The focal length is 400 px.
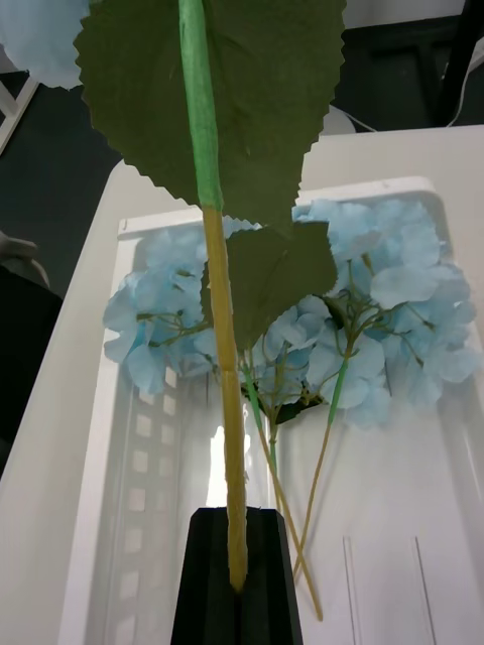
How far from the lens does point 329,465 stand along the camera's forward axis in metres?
0.318

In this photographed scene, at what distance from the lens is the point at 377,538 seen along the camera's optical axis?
0.949ft

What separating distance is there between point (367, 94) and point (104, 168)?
3.788 feet

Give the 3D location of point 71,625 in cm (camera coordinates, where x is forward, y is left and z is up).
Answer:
(21.5, 9.2, -16.6)

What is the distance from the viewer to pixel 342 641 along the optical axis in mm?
267

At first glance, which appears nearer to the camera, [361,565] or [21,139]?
[361,565]

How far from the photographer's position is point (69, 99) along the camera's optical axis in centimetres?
205.8

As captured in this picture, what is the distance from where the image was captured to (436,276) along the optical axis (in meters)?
0.263

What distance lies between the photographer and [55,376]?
0.415 metres

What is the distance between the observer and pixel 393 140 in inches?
18.35

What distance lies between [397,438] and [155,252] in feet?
0.802

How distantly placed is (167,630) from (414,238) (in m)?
0.330

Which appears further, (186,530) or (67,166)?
(67,166)

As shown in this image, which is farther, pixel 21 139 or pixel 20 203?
pixel 21 139

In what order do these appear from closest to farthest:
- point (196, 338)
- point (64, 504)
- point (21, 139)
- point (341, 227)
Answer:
point (341, 227) → point (196, 338) → point (64, 504) → point (21, 139)

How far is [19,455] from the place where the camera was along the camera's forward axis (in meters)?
0.383

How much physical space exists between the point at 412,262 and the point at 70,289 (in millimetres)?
374

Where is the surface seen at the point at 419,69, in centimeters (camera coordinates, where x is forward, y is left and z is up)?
(156.5, -72.1, 101.8)

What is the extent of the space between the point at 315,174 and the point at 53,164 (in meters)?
1.770

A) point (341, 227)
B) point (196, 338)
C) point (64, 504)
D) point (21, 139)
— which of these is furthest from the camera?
point (21, 139)

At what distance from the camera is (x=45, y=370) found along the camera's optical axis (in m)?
0.421

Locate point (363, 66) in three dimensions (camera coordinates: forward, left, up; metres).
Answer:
(1.631, -0.516, 1.073)

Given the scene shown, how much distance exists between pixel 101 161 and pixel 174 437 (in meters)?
1.759
